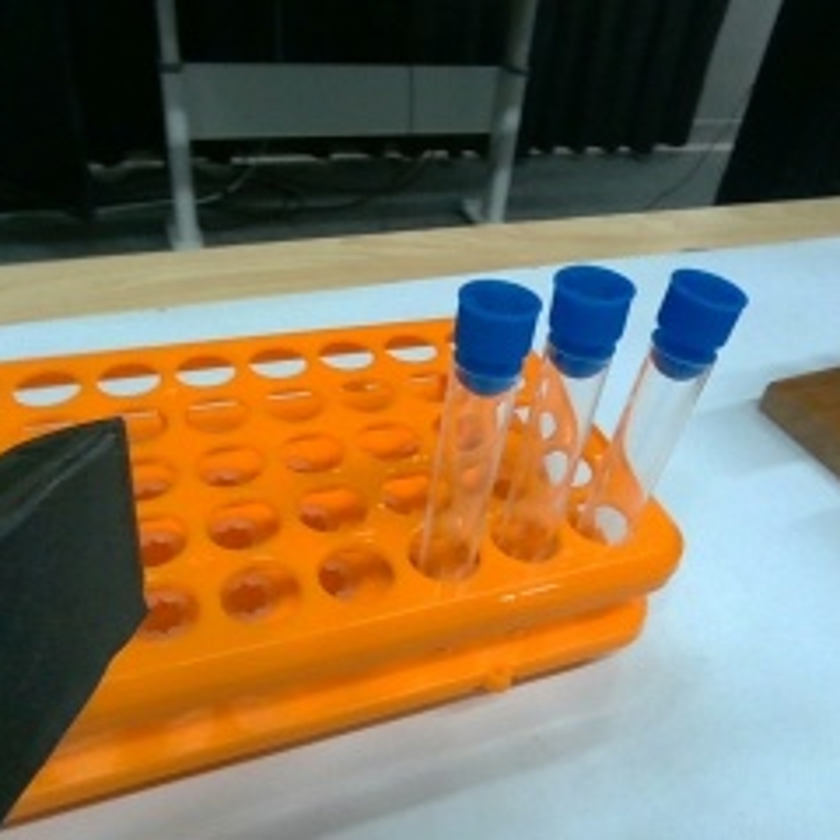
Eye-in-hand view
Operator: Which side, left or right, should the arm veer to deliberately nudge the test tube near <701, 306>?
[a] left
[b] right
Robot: b
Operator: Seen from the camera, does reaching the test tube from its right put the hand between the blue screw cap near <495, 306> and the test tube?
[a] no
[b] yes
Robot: a
